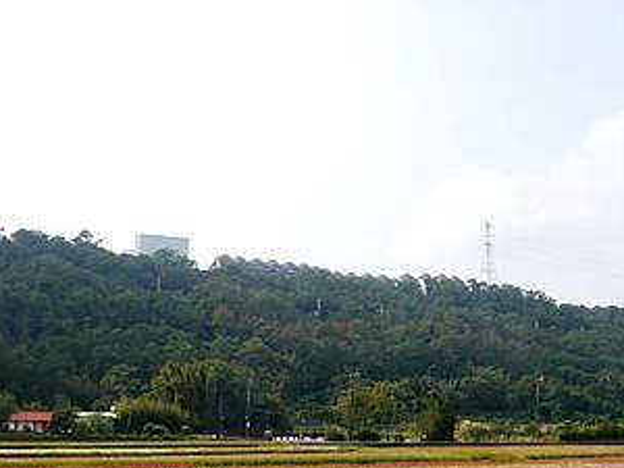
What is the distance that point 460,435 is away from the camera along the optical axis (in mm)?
75228

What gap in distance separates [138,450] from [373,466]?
20.1 metres

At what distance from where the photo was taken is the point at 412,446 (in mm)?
60212

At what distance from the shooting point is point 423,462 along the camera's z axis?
139 feet

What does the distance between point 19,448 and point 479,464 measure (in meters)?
29.8

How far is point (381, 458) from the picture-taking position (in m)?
44.9

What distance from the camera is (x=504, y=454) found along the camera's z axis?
47.3 meters

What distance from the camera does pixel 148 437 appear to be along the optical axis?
231 ft

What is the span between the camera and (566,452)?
160ft

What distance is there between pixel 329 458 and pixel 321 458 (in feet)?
1.35

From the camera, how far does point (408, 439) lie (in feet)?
246

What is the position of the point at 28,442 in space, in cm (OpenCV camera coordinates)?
(-1874, 1394, 6395)

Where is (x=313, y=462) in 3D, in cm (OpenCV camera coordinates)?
(6, 1049, 4234)

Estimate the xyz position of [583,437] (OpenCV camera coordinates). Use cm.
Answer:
(2007, 1517, 6662)

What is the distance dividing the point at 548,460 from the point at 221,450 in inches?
838

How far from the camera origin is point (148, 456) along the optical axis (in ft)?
157
